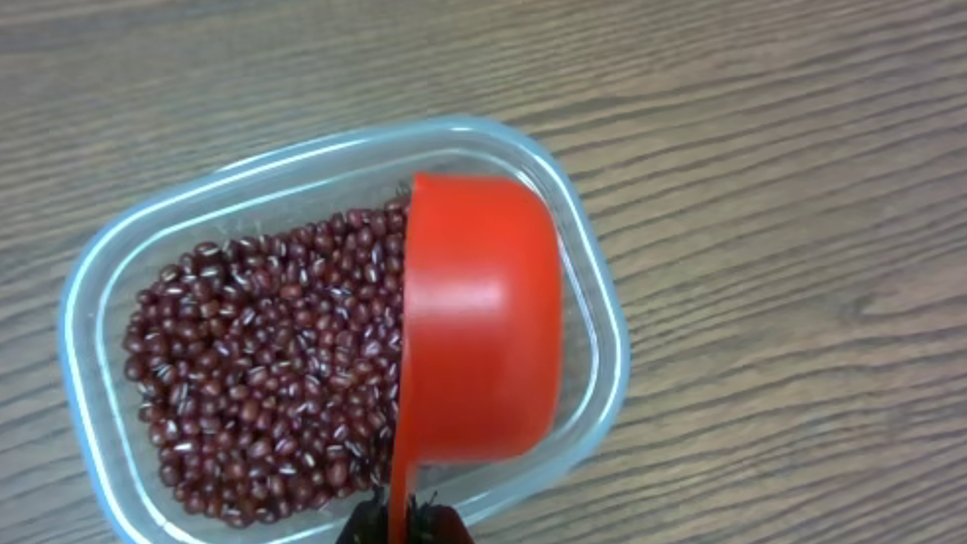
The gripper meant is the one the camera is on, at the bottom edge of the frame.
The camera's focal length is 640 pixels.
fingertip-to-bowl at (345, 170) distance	128 millimeters
